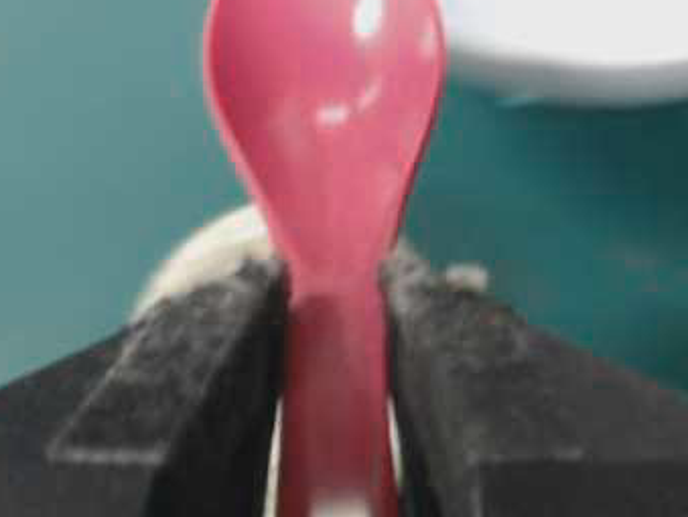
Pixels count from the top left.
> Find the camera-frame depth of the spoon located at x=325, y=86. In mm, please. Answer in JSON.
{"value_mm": 207}
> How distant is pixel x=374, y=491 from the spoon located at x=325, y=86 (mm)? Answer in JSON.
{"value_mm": 83}
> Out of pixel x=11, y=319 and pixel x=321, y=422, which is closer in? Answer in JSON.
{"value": "pixel x=321, y=422"}
